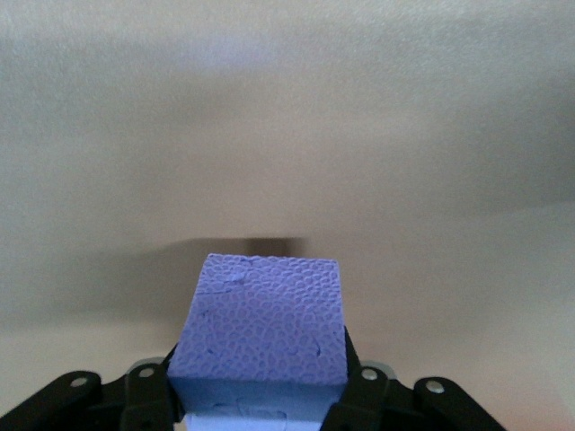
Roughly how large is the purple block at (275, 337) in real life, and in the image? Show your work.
True size ≈ 5.7 cm
Endpoints: (181, 333), (344, 341)
Size in the image = √((344 − 181)² + (341 − 333)²) = 163 px
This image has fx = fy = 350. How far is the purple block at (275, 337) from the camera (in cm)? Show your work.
Distance = focal length × true size ÷ size in the image = 350 × 5.7 ÷ 163 = 12.2 cm
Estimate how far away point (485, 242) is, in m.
0.197
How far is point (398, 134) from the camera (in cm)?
16.2
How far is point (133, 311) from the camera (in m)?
0.195
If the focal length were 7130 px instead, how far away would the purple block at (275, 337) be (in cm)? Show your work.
Distance = focal length × true size ÷ size in the image = 7130 × 5.7 ÷ 163 = 249.3 cm
